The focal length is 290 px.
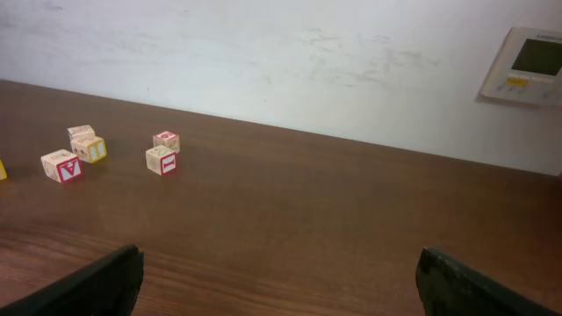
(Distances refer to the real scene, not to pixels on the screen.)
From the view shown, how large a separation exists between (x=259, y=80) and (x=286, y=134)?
0.416 ft

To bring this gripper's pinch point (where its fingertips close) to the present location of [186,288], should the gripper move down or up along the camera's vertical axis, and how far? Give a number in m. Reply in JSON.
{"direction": "down", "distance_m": 0.089}

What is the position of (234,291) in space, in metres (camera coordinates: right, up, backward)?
(-0.043, -0.129, -0.272)

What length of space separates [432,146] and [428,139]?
0.065ft

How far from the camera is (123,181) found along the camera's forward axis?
39.3cm

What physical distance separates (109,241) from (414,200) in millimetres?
424

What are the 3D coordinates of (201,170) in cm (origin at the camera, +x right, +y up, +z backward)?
(-12.0, -2.2, -44.4)

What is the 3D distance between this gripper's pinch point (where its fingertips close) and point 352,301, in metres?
0.227

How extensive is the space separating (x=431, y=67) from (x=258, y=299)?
20.25 inches

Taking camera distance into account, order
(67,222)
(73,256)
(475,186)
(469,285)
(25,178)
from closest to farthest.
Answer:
1. (469,285)
2. (73,256)
3. (67,222)
4. (25,178)
5. (475,186)

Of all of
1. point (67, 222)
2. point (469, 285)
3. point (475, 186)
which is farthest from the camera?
point (475, 186)

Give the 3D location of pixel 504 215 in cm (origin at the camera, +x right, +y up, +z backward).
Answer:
(36.1, -9.4, -45.0)

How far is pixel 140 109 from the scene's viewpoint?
615 mm

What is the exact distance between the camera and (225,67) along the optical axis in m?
0.589

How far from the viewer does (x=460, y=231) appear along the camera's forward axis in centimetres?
40.1

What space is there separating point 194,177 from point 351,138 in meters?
0.361

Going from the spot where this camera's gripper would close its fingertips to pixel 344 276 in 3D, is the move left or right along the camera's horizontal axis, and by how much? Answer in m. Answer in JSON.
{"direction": "right", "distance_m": 0.071}

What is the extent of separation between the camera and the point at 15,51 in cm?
62.8

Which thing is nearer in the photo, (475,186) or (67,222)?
(67,222)

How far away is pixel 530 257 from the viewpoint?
1.223 ft

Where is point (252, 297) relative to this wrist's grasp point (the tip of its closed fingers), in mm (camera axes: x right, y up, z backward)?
(-24, -98, -174)

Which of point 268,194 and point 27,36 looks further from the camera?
point 27,36

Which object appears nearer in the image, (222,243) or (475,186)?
(222,243)

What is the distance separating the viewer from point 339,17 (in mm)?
519

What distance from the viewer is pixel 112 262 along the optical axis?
7.9 centimetres

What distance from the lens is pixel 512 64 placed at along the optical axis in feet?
1.677

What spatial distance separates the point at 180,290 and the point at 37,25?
26.20 inches
